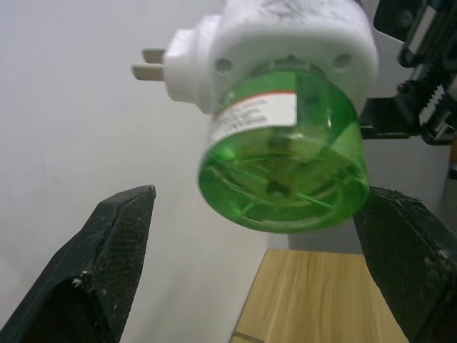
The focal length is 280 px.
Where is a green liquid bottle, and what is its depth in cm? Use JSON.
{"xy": [283, 171], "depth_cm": 7.0}
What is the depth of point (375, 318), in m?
0.392
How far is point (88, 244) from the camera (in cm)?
6.4
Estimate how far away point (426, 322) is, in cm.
6.2
